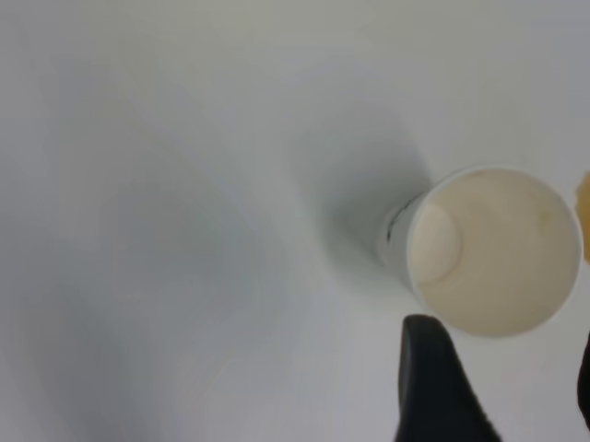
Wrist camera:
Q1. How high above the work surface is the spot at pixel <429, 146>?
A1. around 0 millimetres

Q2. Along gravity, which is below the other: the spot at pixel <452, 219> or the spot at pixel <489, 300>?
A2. the spot at pixel <452, 219>

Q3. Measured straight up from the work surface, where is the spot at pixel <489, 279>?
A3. around 71 millimetres

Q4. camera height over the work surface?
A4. around 383 millimetres

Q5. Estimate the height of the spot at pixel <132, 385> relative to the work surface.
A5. around 0 millimetres

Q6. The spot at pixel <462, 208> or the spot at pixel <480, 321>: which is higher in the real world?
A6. the spot at pixel <480, 321>

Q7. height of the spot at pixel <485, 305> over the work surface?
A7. around 87 millimetres

